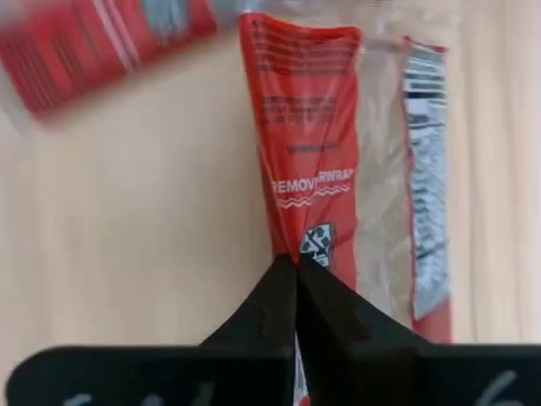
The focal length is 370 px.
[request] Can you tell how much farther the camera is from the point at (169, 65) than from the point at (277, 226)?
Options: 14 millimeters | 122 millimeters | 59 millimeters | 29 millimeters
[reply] 59 millimeters
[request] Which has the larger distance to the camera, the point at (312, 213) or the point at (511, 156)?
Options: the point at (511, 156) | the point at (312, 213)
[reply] the point at (511, 156)
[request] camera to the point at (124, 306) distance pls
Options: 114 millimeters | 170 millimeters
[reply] 170 millimeters
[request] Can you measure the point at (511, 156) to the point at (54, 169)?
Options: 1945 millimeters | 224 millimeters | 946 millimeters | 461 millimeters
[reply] 224 millimeters
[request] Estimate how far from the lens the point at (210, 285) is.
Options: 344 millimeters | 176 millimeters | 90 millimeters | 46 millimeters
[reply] 176 millimeters
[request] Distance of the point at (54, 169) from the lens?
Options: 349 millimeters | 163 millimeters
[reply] 163 millimeters
